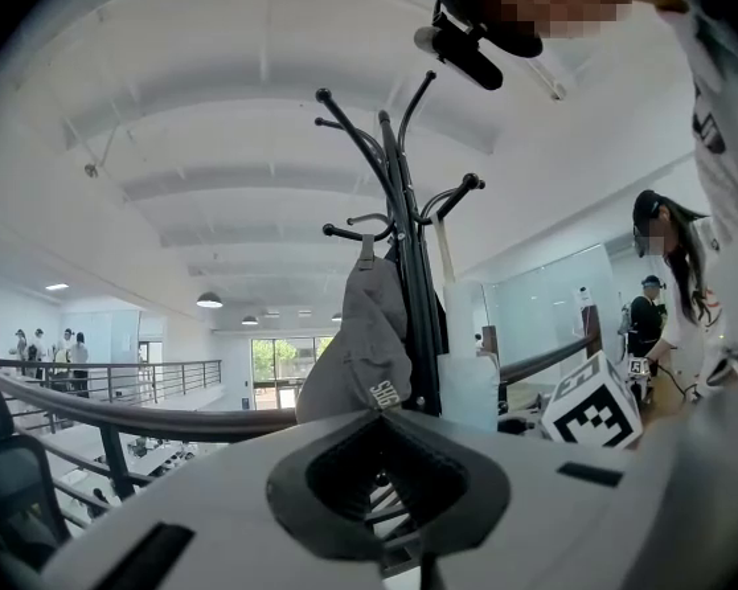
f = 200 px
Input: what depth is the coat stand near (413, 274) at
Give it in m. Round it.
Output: 0.3
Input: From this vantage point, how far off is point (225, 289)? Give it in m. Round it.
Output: 4.9
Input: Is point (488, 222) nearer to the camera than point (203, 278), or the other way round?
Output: point (488, 222)
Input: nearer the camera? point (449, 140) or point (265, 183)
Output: point (449, 140)
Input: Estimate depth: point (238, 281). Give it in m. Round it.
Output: 4.8
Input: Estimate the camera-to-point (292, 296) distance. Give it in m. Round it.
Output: 5.7
